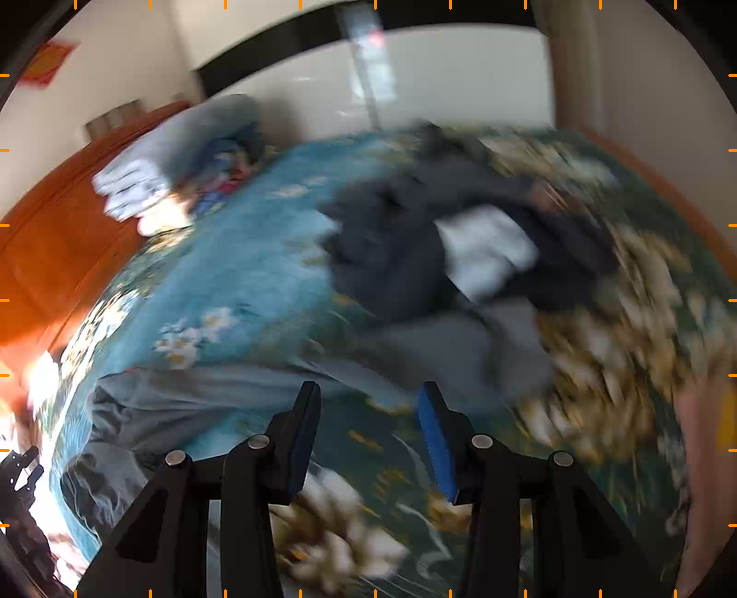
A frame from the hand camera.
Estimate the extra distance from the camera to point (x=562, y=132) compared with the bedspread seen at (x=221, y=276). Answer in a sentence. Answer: The distance from the camera to point (x=562, y=132) minus the distance to the bedspread seen at (x=221, y=276) comes out to 0.198 meters.
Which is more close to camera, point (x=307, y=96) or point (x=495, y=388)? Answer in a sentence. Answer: The nearer to the camera, of point (x=307, y=96) and point (x=495, y=388), is point (x=495, y=388).
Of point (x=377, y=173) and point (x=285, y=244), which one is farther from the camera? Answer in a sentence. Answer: Between point (x=285, y=244) and point (x=377, y=173), the one lying at greater depth is point (x=377, y=173).
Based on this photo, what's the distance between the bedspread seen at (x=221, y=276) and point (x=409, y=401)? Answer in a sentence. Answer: The segment joining the bedspread seen at (x=221, y=276) and point (x=409, y=401) has a length of 0.471 meters.
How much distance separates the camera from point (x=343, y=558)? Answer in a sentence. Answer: The depth of point (x=343, y=558) is 0.162 meters.
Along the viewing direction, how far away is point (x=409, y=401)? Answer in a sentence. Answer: Point (x=409, y=401) sits 0.248 meters from the camera.
